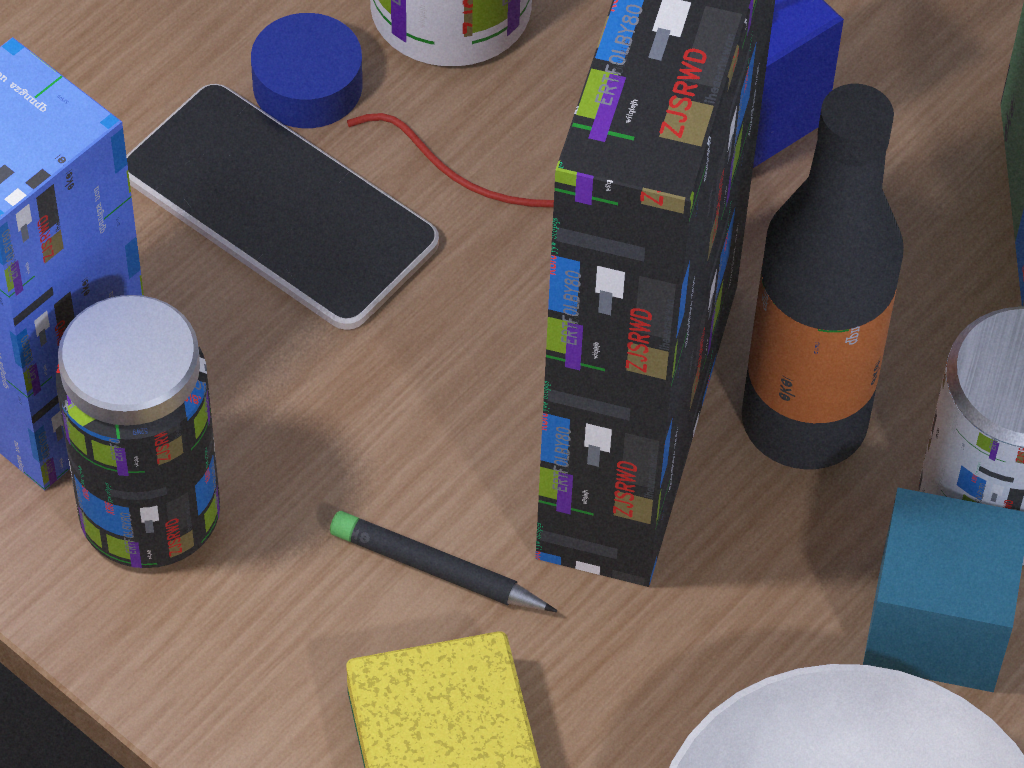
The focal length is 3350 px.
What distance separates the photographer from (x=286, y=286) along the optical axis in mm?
1602

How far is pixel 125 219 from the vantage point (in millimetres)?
1451

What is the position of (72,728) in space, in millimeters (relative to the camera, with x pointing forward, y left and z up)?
(2434, 319, -250)

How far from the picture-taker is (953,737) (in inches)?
57.11

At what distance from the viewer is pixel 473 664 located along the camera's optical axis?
4.819 ft

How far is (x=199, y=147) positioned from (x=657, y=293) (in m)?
0.39

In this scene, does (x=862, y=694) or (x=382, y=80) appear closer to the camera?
(x=862, y=694)

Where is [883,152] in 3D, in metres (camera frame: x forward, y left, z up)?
(1.390, -0.154, 0.096)

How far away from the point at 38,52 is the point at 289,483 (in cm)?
28.6

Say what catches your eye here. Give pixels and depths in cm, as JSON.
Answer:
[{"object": "phone", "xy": [281, 206], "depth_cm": 162.6}, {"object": "block", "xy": [946, 589], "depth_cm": 145.7}]

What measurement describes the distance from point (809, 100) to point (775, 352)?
19.3 centimetres

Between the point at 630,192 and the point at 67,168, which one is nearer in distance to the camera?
the point at 630,192

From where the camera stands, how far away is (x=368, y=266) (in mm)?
1607

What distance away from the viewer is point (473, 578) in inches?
59.48

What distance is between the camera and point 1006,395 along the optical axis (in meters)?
1.45

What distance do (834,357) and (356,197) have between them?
0.28 meters

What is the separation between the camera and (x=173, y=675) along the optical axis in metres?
1.49

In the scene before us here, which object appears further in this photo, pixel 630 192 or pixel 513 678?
pixel 513 678
